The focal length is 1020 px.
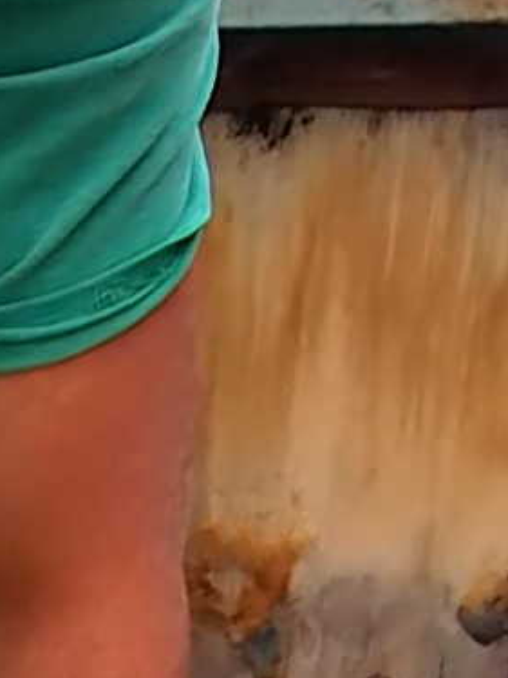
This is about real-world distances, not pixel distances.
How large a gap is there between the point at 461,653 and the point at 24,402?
0.181 m

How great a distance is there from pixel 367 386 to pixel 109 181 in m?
0.155

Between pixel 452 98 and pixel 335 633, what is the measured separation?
0.621 feet

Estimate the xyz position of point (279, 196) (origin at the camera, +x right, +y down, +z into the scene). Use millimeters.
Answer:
(9, -52, 376)

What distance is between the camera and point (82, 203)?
22.8 cm

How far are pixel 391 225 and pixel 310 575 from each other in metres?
0.128

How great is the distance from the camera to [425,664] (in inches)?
13.46

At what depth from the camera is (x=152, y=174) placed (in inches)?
9.31

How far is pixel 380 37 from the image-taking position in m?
0.352

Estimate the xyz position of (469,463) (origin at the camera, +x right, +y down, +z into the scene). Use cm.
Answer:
(7.1, 4.1, 33.5)

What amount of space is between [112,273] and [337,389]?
0.142 metres

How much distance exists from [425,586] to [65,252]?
7.23 inches

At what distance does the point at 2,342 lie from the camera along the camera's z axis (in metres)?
0.226

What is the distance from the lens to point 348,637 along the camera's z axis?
0.357 m

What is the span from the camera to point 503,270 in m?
0.328

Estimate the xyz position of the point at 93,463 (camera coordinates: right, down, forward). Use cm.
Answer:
(-3.9, 3.0, 24.4)

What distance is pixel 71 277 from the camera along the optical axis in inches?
9.11

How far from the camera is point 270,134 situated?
37.7 centimetres
